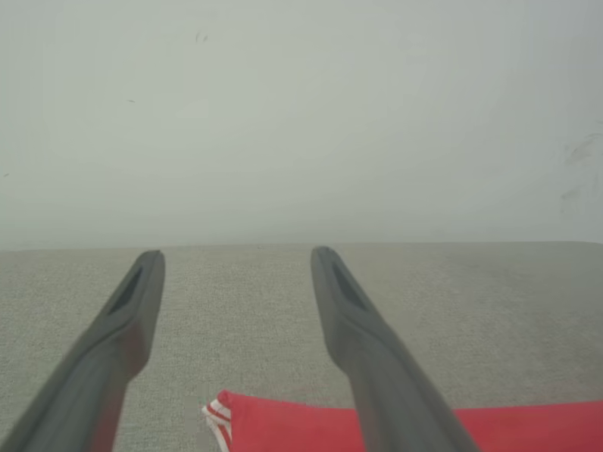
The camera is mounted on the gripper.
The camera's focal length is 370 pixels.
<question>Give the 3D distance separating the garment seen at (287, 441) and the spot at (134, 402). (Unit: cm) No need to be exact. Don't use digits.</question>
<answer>eleven centimetres</answer>
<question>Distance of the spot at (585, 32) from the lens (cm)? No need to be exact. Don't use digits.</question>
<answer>sixty-eight centimetres</answer>
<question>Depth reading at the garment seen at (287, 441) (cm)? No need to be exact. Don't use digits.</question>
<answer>twenty-four centimetres</answer>
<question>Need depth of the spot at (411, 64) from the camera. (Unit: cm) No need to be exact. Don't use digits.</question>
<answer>sixty-three centimetres</answer>
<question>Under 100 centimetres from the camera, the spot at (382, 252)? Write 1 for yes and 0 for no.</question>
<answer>1</answer>
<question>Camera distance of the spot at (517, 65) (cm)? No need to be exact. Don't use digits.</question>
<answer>sixty-eight centimetres</answer>
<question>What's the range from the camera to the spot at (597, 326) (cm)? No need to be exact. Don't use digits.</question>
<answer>forty-one centimetres</answer>
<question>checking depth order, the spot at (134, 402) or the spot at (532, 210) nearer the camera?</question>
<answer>the spot at (134, 402)</answer>
